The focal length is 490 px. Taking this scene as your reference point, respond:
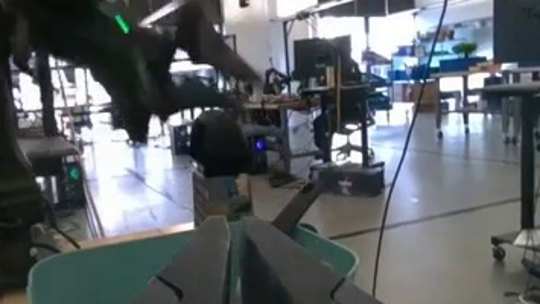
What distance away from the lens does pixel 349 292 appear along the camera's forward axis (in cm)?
7.3

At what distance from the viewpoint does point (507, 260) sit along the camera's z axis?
2834mm

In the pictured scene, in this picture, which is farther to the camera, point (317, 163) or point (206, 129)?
point (317, 163)

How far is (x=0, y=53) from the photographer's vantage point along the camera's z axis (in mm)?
621

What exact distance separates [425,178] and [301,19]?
2.164 meters

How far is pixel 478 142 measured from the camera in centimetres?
569.6

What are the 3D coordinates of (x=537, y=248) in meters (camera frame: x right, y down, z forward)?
(1.289, 0.473, 2.629)

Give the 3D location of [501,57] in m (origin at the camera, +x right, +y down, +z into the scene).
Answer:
(1.162, -0.486, 2.722)

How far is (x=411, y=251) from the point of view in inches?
117.56

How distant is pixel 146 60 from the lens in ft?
1.333

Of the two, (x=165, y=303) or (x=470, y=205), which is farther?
(x=470, y=205)

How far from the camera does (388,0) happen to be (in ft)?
18.749

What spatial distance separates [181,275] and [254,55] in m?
5.441

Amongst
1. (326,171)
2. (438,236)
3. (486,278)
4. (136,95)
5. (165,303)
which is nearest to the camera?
(165,303)

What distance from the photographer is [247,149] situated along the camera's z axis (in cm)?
57.2

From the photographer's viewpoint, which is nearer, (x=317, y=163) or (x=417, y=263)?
(x=417, y=263)

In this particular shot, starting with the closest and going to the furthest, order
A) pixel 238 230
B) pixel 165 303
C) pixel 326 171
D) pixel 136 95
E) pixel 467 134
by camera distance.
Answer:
pixel 165 303, pixel 238 230, pixel 136 95, pixel 326 171, pixel 467 134

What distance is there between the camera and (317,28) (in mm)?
5499

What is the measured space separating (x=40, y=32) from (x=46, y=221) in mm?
452

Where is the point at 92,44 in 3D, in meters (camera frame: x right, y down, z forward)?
(-0.146, -0.088, 0.387)

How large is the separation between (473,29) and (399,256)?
336.2 centimetres

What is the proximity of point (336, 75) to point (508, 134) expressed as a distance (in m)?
2.322

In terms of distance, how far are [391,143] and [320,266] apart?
17.301ft
